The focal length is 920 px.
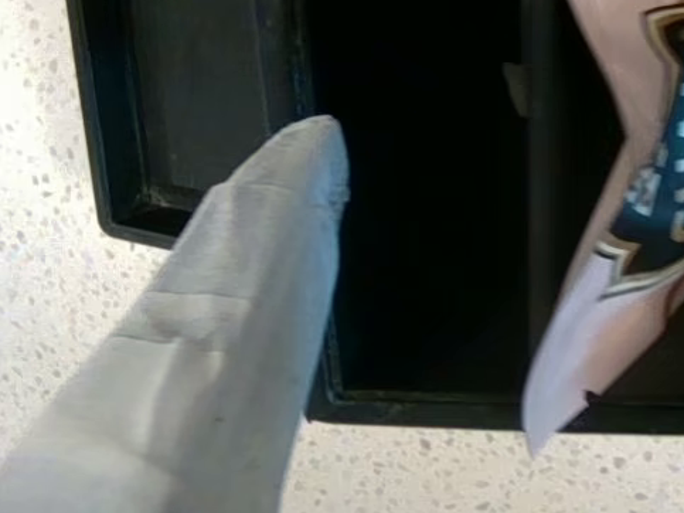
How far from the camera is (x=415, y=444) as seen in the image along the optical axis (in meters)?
0.29

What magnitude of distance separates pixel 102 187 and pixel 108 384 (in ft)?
0.57

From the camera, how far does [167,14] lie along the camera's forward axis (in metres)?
0.25

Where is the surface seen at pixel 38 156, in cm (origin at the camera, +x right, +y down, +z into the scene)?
(-9.0, -3.1, 30.9)

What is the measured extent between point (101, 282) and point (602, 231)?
226 mm

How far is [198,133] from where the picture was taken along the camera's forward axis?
26.0cm

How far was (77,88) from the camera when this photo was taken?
28.4 cm

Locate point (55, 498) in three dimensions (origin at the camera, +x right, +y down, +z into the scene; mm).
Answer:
(-25, 22, 93)

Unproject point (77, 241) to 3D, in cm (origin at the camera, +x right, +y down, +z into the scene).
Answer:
(-8.2, -0.6, 32.3)

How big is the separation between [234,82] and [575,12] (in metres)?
0.14

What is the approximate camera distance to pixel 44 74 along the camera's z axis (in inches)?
11.32

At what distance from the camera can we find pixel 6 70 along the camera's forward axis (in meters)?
0.29

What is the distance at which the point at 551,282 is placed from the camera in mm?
142

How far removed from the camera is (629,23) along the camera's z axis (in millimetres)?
121

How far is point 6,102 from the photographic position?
0.993 ft

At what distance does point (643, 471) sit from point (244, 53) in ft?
0.53
